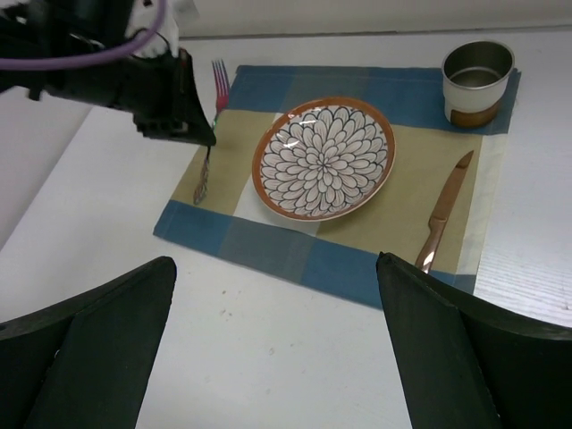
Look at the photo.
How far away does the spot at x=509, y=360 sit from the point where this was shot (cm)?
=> Roughly 6.0 cm
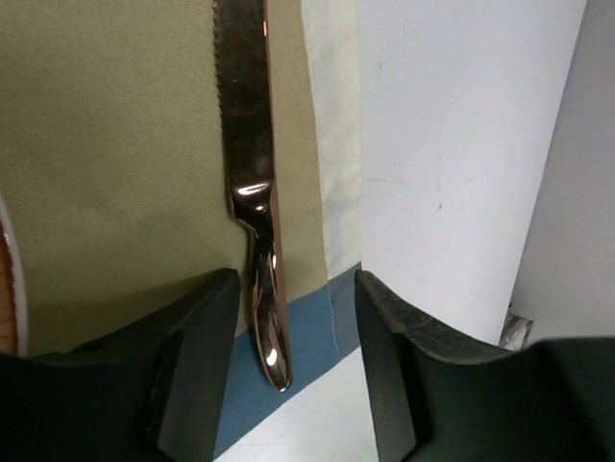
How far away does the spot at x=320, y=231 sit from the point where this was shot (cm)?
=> Roughly 16.9 cm
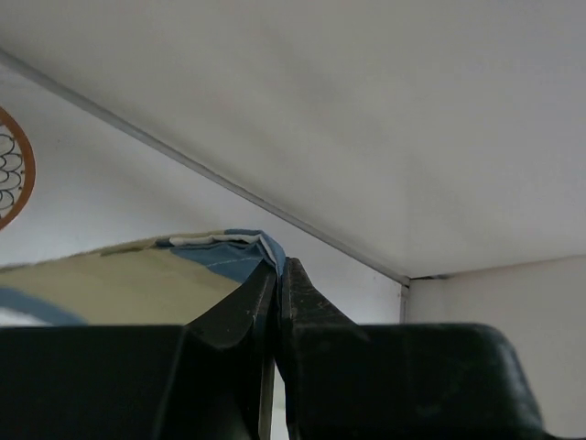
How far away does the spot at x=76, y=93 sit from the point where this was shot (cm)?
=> Roughly 51.7 cm
